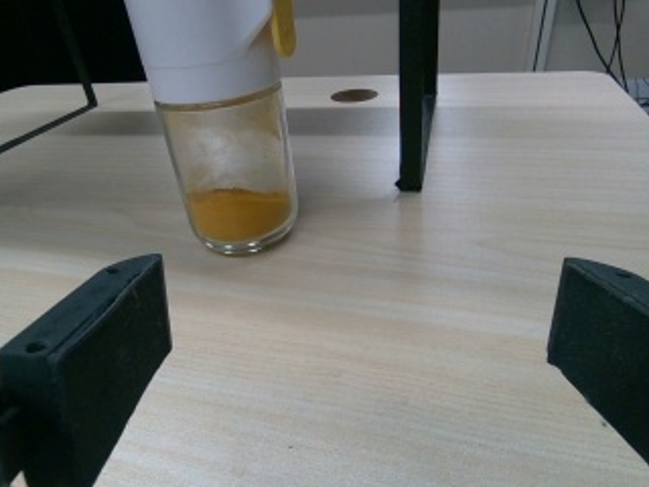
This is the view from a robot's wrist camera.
Tell me the width of the small jar at [228, 147] in the real world. Report lengths in centimetres. Reply in plain English. Answer: Measured across, the small jar at [228, 147] comes to 6.2 centimetres.
distance from camera to the small jar at [228, 147] in centimetres? Reply in plain English. Answer: The distance between the lens and the small jar at [228, 147] is 22.0 centimetres.
So how far away from us is the white cap at [203, 37] in this picture in centimetres? Reply in plain English. Answer: From the lens, the white cap at [203, 37] is about 18.8 centimetres away.
